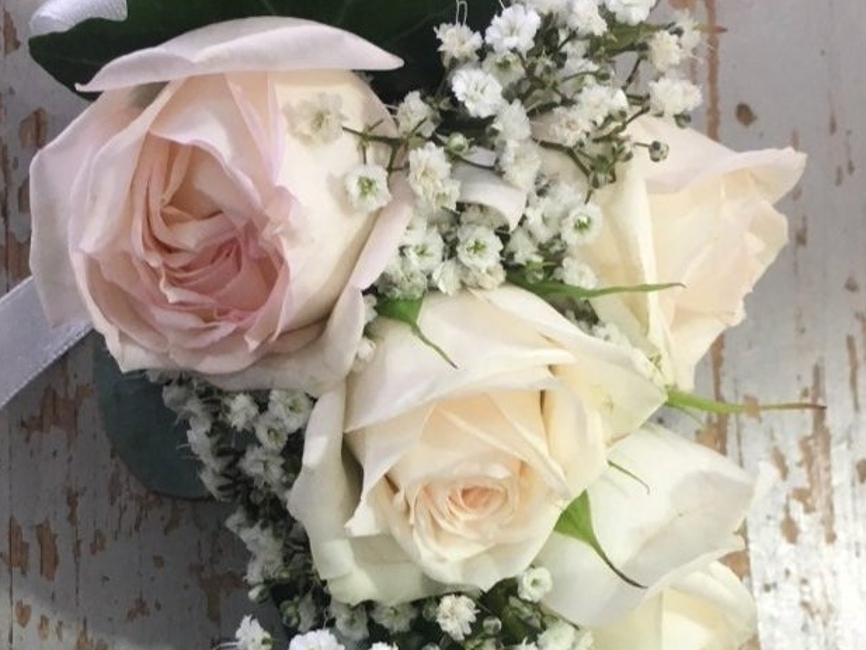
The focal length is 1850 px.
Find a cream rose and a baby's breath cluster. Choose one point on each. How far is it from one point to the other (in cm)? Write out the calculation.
Cream rose: pixel (218, 204), depth ≈ 22.1 cm
Baby's breath cluster: pixel (529, 129), depth ≈ 23.0 cm
Offset in the image plane ≈ 3.9 cm
Depth offset = 23.0 - 22.1 = 0.9 cm
Distance = sqrt(offset in the image plane^2 + depth offset^2) = sqrt(3.9^2 + 0.9^2) = 4.0 cm
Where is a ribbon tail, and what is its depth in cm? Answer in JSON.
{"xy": [20, 343], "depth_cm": 27.4}
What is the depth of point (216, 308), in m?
0.222
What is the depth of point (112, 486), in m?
0.286
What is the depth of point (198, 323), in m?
0.222
